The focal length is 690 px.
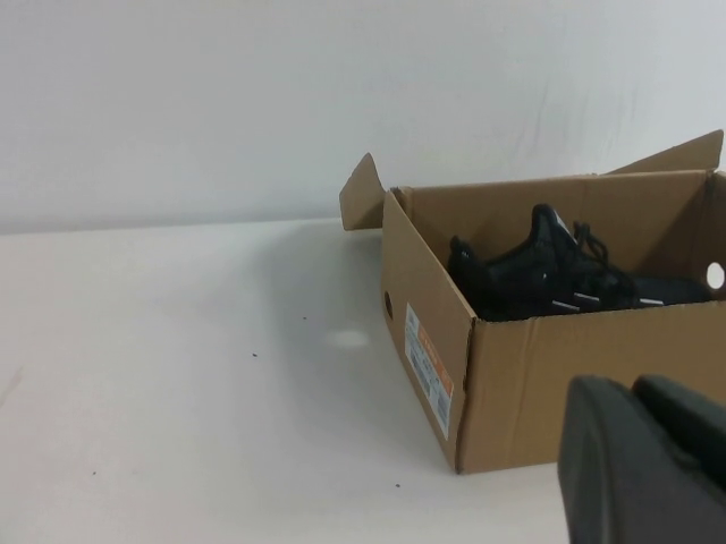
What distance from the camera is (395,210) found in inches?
21.60

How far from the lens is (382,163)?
0.806m

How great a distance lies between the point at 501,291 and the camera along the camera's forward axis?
52.6 cm

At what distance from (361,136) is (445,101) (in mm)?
101

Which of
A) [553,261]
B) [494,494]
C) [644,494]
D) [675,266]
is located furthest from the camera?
[675,266]

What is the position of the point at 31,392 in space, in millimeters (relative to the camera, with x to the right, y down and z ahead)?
(-252, 81, 534)

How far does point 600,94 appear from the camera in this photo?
0.801 metres

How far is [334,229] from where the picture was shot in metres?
0.799

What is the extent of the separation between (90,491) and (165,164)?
0.414 metres

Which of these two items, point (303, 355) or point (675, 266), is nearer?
point (303, 355)

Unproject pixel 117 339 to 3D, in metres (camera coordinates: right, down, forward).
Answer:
(-0.208, 0.045, 0.597)

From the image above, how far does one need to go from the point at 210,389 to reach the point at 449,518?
21.4cm

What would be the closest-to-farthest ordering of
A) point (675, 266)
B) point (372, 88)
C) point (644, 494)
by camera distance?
point (644, 494) → point (675, 266) → point (372, 88)

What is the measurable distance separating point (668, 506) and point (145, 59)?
0.718m

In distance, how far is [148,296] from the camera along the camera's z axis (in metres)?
0.661

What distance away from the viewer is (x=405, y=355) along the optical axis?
0.555 meters

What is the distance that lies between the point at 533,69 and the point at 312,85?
9.72 inches

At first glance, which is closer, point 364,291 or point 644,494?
point 644,494

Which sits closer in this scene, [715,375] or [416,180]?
[715,375]

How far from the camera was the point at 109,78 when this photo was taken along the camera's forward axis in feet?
2.302

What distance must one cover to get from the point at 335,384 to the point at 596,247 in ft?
0.773

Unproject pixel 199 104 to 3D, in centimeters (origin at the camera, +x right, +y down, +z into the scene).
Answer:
(-16.9, -19.4, 73.2)

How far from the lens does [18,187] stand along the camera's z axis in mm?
749
